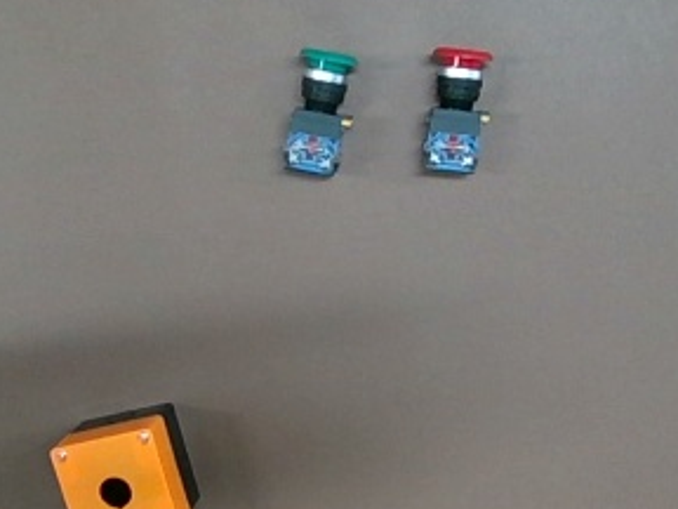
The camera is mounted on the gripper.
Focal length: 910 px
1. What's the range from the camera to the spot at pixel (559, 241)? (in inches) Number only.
24.8
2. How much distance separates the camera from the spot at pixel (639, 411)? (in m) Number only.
0.641
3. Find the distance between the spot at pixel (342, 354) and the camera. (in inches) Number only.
25.6
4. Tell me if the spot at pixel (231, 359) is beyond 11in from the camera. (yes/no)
yes
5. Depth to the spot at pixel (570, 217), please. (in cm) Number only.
62.7
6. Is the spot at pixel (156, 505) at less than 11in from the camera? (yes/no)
no
